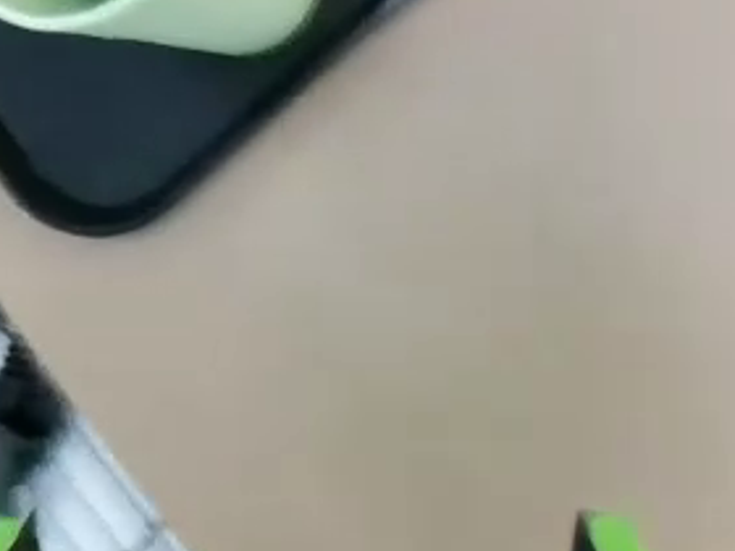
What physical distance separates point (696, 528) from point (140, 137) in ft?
0.971

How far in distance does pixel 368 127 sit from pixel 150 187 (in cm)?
10.0

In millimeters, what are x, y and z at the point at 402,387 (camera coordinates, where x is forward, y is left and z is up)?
(401, -15, -47)

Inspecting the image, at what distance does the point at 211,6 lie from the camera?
0.942ft

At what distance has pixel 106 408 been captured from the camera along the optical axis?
0.427m

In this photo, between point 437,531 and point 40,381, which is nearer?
point 437,531

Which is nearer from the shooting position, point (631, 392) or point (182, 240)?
point (631, 392)

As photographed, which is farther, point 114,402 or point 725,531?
point 114,402

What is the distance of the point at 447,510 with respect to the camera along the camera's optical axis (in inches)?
15.89

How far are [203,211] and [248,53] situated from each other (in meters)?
0.071

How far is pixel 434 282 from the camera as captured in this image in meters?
0.395

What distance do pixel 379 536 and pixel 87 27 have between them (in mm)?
258

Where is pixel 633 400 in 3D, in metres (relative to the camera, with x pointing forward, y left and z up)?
(0.384, -0.111, -0.051)

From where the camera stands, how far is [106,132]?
41.3cm

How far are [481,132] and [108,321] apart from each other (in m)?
0.186

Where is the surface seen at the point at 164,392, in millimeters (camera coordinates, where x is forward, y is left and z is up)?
(421, 91, -53)

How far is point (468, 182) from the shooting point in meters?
0.388

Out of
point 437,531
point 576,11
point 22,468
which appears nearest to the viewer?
point 576,11

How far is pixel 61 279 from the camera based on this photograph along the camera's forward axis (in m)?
0.426

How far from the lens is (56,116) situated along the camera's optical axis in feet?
1.370

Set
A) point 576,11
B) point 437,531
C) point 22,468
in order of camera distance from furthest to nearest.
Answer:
1. point 22,468
2. point 437,531
3. point 576,11

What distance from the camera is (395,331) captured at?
1.310ft

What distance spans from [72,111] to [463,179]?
179 mm
